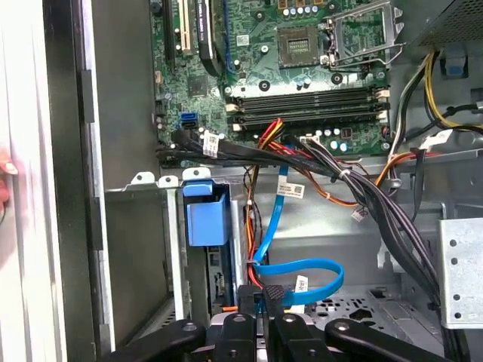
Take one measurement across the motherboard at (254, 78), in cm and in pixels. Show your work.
True span ≈ 24.4 cm
Endpoints: (155, 78), (387, 78)
Apparent span = 387 - 155 = 232 px
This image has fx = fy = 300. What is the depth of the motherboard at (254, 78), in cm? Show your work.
Distance from the camera = focal length · true span / apparent span = 300 · 24.4 / 232 = 31.6 cm
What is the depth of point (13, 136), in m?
0.369
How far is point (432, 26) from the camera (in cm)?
23.8
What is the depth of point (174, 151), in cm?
27.5
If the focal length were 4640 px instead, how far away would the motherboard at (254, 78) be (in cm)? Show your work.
Distance from the camera = focal length · true span / apparent span = 4640 · 24.4 / 232 = 488.0 cm
